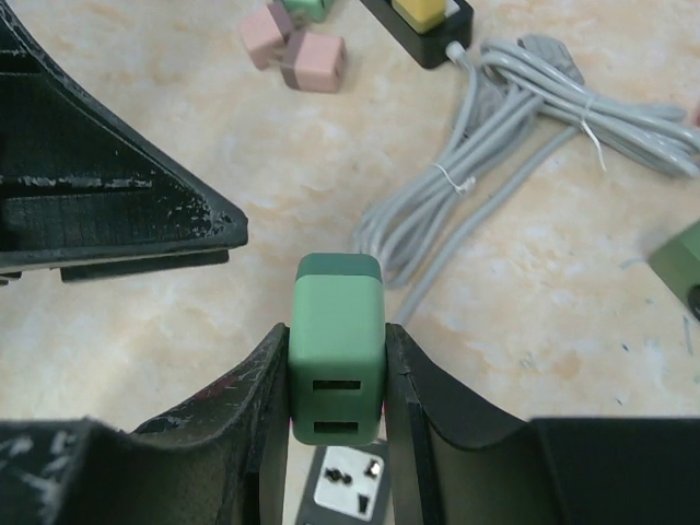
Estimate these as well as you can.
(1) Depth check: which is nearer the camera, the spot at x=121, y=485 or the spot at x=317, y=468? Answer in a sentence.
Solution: Of the spot at x=121, y=485 and the spot at x=317, y=468, the camera is closer to the spot at x=121, y=485.
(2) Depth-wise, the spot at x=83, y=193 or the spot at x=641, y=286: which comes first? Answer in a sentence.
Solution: When the spot at x=83, y=193 and the spot at x=641, y=286 are compared by distance to the camera, the closer is the spot at x=83, y=193.
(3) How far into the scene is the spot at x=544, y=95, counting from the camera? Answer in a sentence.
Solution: The spot at x=544, y=95 has a depth from the camera of 33.2 centimeters.
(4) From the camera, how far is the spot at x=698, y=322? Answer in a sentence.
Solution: The distance from the camera to the spot at x=698, y=322 is 29.5 centimeters.
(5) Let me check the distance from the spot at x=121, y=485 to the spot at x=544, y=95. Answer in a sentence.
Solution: The spot at x=544, y=95 lies at a distance from the spot at x=121, y=485 of about 36.1 centimeters.
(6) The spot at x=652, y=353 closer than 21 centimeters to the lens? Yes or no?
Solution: No.
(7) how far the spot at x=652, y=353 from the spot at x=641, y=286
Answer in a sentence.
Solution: Taking depth into account, the spot at x=652, y=353 and the spot at x=641, y=286 are 4.5 centimeters apart.
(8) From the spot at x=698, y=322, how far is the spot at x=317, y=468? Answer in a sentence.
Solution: A straight line from the spot at x=698, y=322 to the spot at x=317, y=468 would be 25.5 centimeters long.
